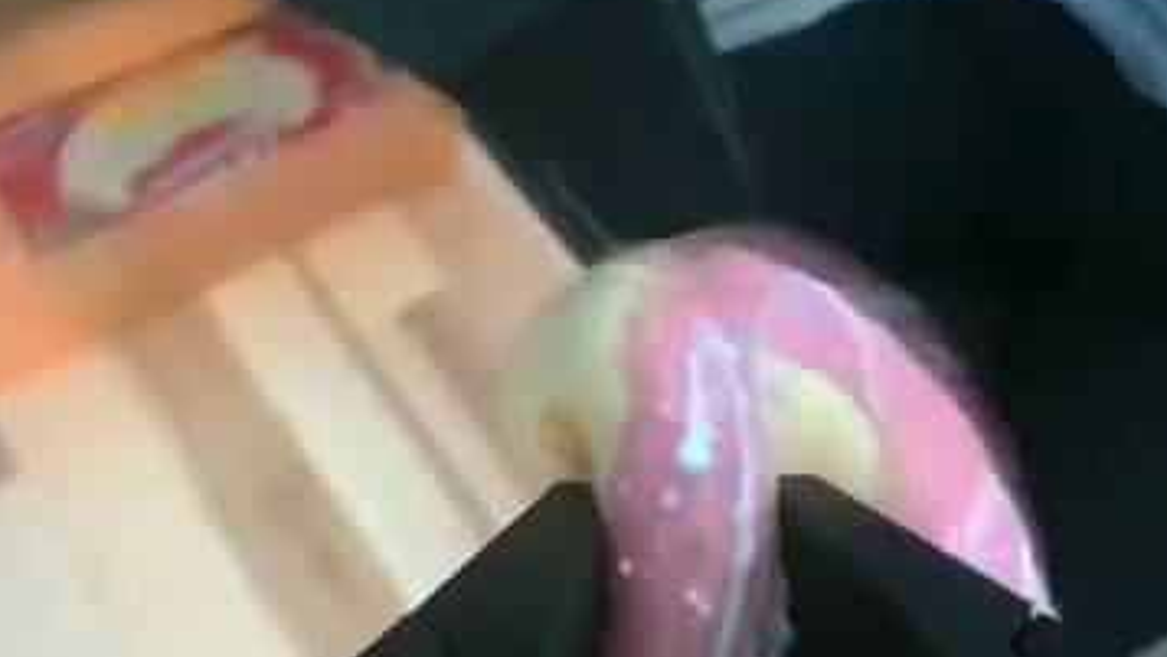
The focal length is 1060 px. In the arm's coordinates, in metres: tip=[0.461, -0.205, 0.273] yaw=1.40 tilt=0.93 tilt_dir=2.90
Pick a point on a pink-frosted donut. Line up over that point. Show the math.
Pink-frosted donut: pixel (727, 367)
Spot straight below the gripper: (696, 525)
Error right in the image ~ 0.001 m
Error up in the image ~ 0.011 m
Image right, in the arm's axes = (cos(yaw), sin(yaw)) = (cos(1.40), sin(1.40)) = (0.170, 0.985)
Image up, in the arm's axes = (-sin(yaw), cos(yaw)) = (-0.985, 0.170)
Move = error right * image right + error up * image up = 0.001 * (0.170, 0.985) + 0.011 * (-0.985, 0.170) = (-0.011, 0.003) m
New position = tip + move = (0.461, -0.205) + (-0.011, 0.003) = (0.450, -0.202) m
Distance to move = sqrt((-0.011)**2 + 0.003**2) = 0.011 m
Already lined up (within 0.02 m)? 0.011 < 0.02, so yes
